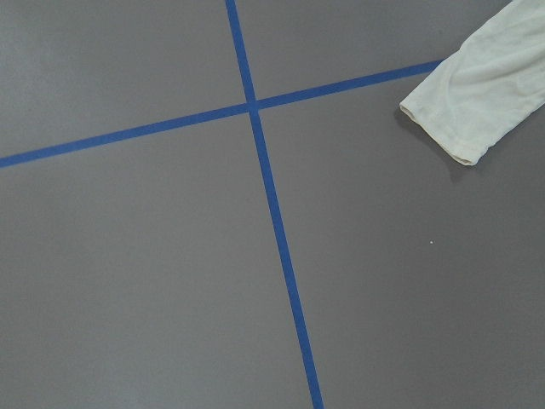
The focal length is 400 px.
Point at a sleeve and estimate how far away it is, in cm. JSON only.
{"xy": [487, 87], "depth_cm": 40.1}
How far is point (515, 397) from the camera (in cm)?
39.2
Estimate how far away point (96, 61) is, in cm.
41.1
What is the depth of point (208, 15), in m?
0.412
